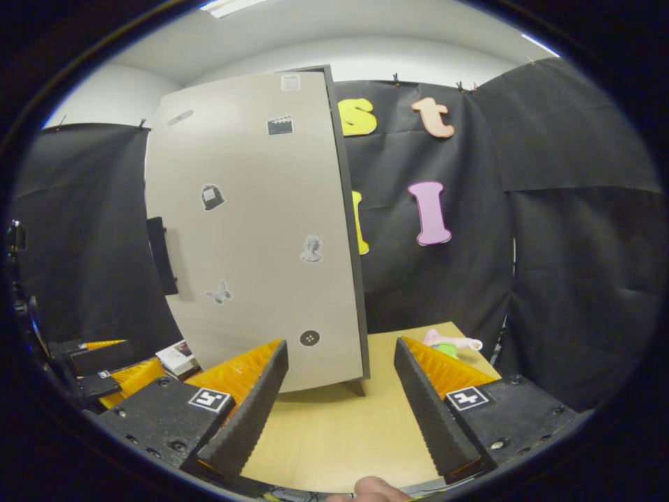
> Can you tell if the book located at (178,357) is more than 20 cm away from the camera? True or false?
true
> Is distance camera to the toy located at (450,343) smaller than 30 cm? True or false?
false
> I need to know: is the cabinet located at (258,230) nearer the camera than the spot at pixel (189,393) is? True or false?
false
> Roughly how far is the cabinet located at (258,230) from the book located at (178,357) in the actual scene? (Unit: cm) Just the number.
41.2
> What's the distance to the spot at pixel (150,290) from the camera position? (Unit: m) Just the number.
0.776
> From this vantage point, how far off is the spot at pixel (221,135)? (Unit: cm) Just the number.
29.5
